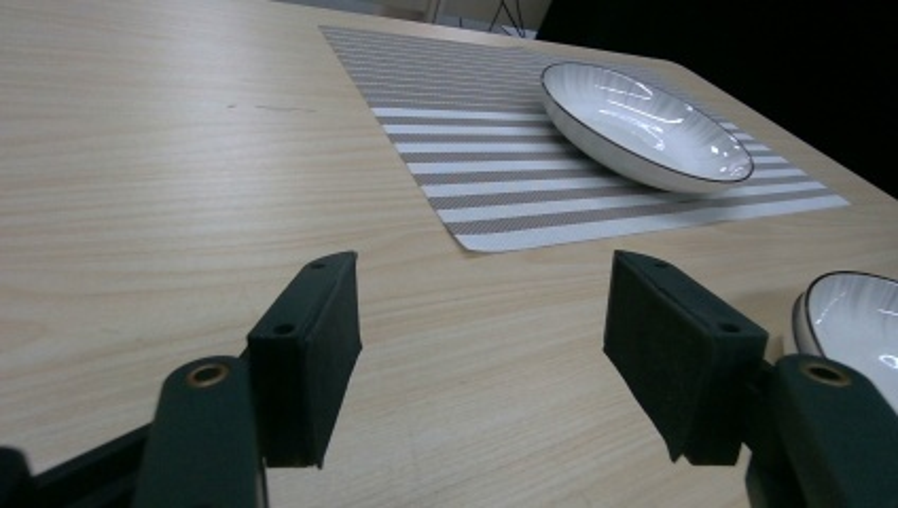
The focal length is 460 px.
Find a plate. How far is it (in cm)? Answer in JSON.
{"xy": [634, 128], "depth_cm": 42.8}
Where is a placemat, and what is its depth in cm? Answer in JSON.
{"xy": [522, 195], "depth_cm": 29.5}
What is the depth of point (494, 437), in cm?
16.9
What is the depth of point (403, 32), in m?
0.456
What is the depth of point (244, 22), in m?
0.372
